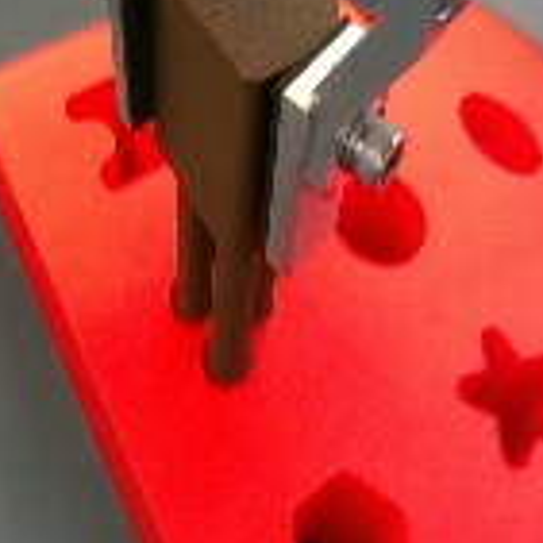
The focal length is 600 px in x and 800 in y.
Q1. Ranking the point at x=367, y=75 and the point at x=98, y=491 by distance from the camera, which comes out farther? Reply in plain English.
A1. Given the point at x=367, y=75 and the point at x=98, y=491, the farther one from the lens is the point at x=98, y=491.

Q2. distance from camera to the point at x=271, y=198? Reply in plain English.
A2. The camera is separated from the point at x=271, y=198 by 130 mm.

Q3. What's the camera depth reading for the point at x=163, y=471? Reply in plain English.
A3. Looking through the camera, the point at x=163, y=471 is about 171 mm away.

